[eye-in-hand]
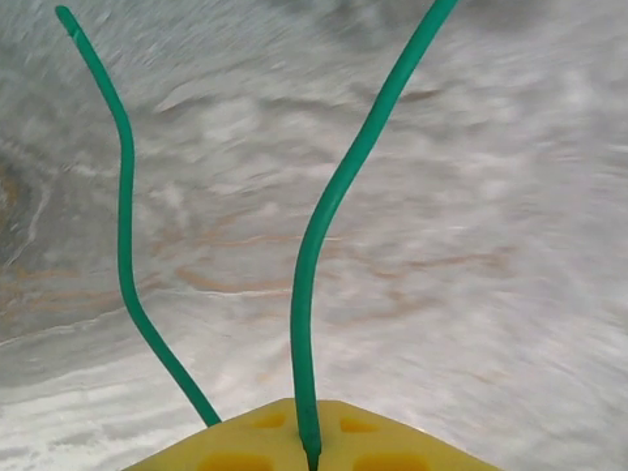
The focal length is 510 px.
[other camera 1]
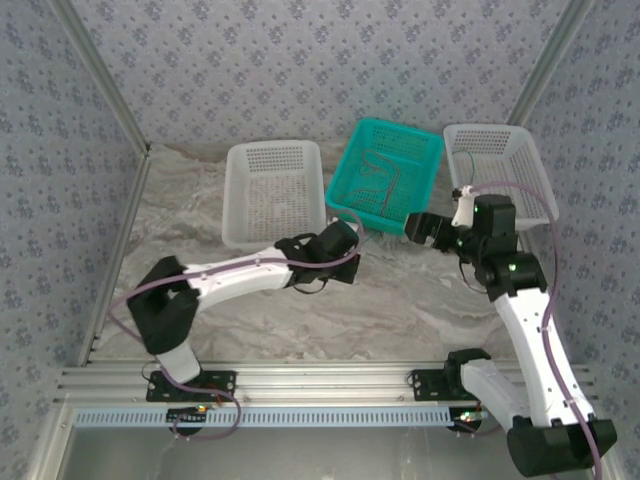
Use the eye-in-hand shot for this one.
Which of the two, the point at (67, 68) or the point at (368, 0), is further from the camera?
My answer is the point at (368, 0).

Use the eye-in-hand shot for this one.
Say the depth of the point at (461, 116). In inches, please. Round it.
I'd say 9 in.

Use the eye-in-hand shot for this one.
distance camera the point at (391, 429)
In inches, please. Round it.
Roughly 3 in from the viewpoint.

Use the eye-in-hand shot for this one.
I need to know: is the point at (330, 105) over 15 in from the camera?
No.

